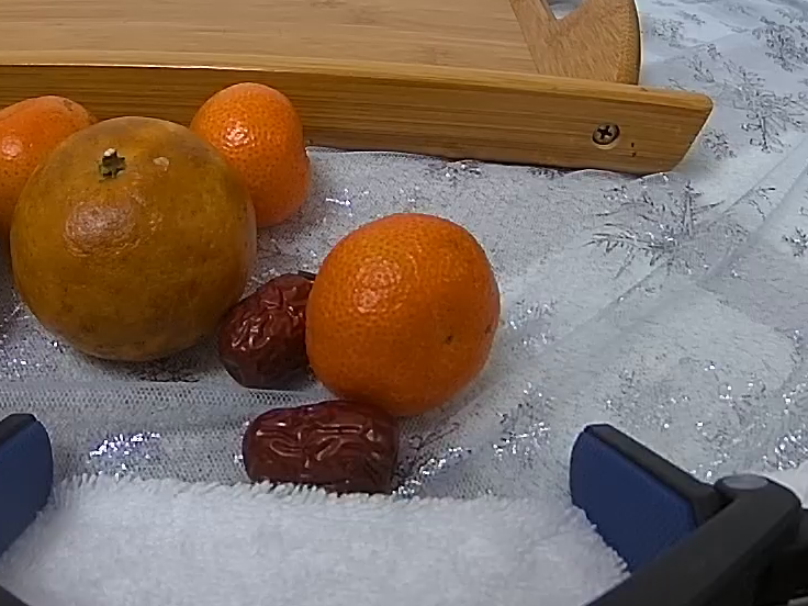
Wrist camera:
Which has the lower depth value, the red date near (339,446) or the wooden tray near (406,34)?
The red date.
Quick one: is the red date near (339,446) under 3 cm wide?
Yep.
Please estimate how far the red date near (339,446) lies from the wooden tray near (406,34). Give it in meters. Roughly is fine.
Roughly 0.20 m.
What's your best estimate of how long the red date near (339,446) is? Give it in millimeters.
Roughly 28 mm.
